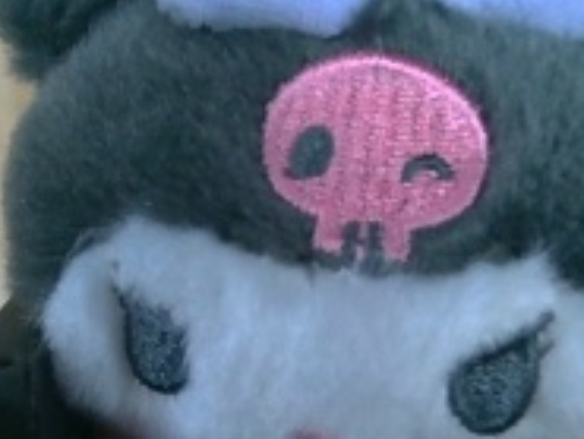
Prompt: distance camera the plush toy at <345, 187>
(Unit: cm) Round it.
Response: 6 cm

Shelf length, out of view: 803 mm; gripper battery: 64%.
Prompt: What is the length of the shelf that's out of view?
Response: 803 mm.

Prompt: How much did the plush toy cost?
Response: I can't tell the plush toy's price from the photo.

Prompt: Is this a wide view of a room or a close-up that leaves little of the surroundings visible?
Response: It is a close-up that leaves very little of the surroundings visible.

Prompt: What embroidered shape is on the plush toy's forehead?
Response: A pink skull.

